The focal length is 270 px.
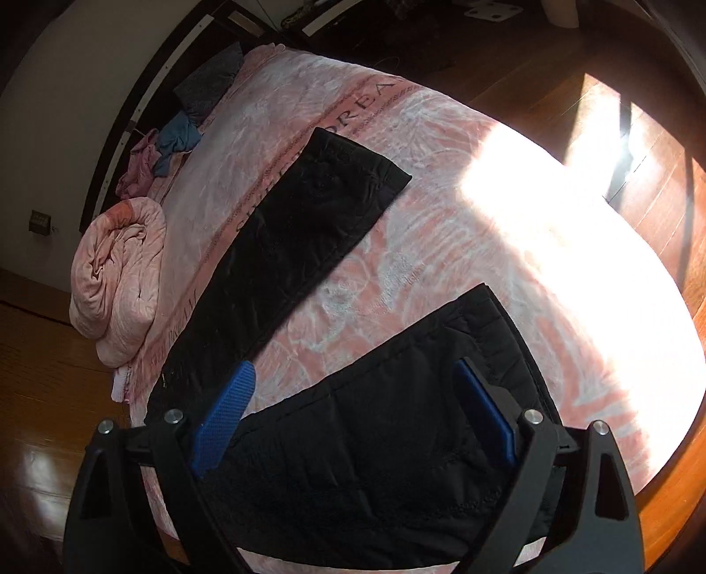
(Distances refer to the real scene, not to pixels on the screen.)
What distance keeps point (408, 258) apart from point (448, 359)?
0.10m

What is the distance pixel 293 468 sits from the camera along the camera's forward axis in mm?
224

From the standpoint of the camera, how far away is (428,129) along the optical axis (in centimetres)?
26.4

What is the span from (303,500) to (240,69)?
155.8cm

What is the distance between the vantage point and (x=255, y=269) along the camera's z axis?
13.40 inches

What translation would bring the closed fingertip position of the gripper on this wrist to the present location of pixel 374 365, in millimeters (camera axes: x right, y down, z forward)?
(15, 24, 79)

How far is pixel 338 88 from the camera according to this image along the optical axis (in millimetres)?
400

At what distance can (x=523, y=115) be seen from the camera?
616 millimetres

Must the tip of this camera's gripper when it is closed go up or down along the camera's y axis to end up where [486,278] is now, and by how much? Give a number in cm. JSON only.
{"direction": "up", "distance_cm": 4.5}

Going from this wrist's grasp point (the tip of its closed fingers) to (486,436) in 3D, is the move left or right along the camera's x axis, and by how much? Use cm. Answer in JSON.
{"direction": "right", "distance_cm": 4.3}

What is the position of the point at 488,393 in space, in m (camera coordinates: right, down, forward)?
(0.046, 0.036, 0.080)

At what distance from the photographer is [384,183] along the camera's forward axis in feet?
0.86

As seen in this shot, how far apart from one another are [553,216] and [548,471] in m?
0.20

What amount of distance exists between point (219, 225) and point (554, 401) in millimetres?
581

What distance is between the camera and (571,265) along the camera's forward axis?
15.6 centimetres

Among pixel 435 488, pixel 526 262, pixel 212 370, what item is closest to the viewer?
pixel 435 488

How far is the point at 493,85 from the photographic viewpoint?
69.2cm

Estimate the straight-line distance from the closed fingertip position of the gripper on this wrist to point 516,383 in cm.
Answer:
10.7

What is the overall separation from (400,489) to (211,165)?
90.0 centimetres

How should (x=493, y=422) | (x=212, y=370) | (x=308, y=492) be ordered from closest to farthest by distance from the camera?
(x=493, y=422) < (x=308, y=492) < (x=212, y=370)

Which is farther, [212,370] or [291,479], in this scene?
[212,370]

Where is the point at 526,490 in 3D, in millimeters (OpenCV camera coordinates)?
(40, 46, 39)

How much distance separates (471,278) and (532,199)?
92 mm

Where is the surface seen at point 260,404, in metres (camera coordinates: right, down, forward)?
(-0.113, 0.139, 0.293)

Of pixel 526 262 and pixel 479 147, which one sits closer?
pixel 526 262

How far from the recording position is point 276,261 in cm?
32.0

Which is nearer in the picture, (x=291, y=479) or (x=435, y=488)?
(x=435, y=488)
